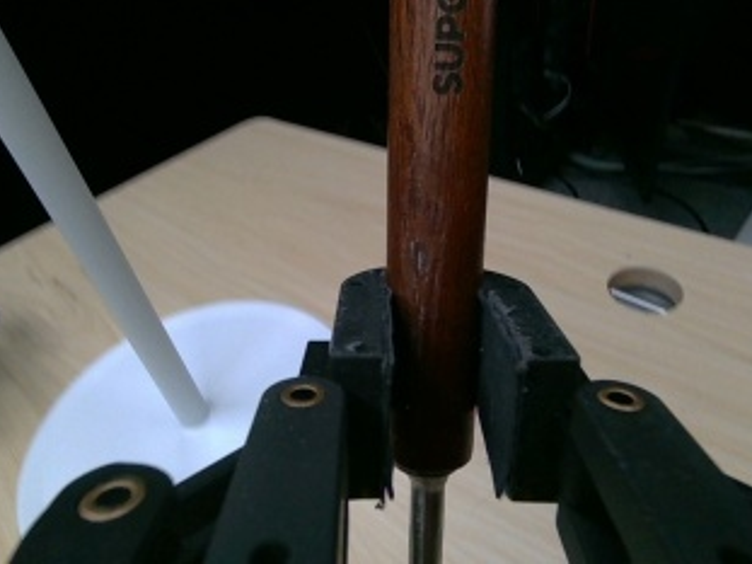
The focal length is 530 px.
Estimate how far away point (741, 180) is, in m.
1.563
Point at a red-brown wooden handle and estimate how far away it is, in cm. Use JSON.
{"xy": [441, 13], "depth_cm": 7.5}
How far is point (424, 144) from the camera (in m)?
0.081
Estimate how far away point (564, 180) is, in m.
1.649
